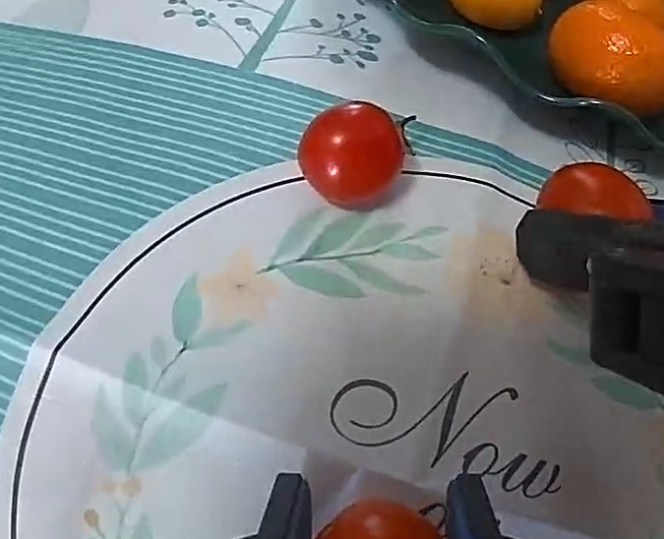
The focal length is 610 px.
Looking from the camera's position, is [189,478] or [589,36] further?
[589,36]

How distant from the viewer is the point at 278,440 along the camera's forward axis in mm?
132

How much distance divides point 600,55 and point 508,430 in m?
0.121

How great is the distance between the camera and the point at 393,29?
0.217 m

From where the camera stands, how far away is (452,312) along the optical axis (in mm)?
155

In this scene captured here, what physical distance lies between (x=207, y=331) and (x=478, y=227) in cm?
8.1

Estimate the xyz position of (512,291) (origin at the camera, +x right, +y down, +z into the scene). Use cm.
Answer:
(4.9, 0.6, 16.0)

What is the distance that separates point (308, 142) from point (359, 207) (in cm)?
2.5

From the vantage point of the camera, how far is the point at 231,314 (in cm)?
14.8

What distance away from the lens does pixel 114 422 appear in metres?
0.130

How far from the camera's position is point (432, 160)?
0.597ft

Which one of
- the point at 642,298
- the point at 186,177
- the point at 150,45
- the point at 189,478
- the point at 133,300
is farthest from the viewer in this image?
the point at 150,45

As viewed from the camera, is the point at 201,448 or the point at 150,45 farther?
the point at 150,45

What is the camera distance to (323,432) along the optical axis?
135 millimetres

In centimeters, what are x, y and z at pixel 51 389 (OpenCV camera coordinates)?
(-6.8, 2.7, 13.2)

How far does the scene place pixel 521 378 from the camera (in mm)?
147

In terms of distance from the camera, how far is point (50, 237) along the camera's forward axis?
154mm

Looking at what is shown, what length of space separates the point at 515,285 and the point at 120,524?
118 millimetres

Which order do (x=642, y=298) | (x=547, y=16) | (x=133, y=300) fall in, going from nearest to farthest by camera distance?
(x=642, y=298) → (x=133, y=300) → (x=547, y=16)

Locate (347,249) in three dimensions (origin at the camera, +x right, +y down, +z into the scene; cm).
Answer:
(0.4, -0.5, 16.1)

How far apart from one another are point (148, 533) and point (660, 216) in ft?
0.506
